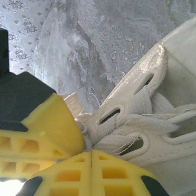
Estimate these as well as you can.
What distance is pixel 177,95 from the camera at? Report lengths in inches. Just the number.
3.3

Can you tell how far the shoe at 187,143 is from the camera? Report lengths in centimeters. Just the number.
7.2

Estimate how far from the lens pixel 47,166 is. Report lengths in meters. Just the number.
0.090

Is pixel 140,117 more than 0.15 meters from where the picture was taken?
No.

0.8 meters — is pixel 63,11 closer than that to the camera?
Yes.

